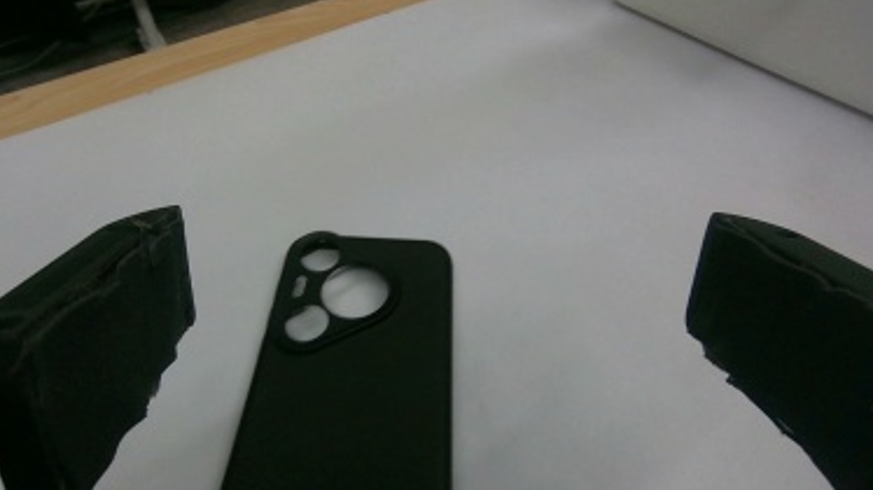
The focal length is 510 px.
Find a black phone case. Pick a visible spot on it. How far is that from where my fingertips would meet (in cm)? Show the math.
Where the fingertips would meet: at (435, 244), depth ~ 11.4 cm
Black phone case: at (353, 374), depth ~ 19.5 cm
Forward = object depth - fingertip depth = 19.5 - 11.4 = 8.1 cm
Right of the fingertips ~ -2.4 cm
Down from the fingertips ~ 5.5 cm
Distance = sqrt(forward**2 + right**2 + down**2) = sqrt(8.1**2 + (-2.4)**2 + 5.5**2) = 10.1 cm
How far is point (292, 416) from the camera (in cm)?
18.4
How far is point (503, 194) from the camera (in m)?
0.276
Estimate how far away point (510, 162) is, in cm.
29.4
